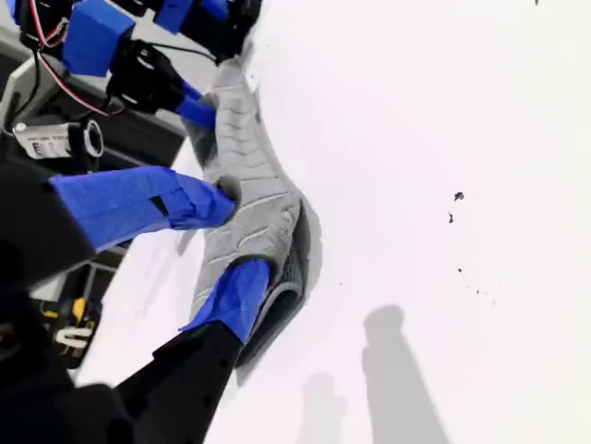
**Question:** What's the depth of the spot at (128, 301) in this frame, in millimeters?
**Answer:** I'd say 659 mm.

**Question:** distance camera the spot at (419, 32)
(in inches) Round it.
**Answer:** 8 in, roughly.

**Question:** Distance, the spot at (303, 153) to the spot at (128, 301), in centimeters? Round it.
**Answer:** Roughly 49 cm.

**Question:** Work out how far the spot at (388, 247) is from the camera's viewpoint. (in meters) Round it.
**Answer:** Its depth is about 0.18 m.

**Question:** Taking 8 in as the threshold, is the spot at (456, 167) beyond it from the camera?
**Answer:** nope

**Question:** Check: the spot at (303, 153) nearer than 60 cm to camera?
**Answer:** yep

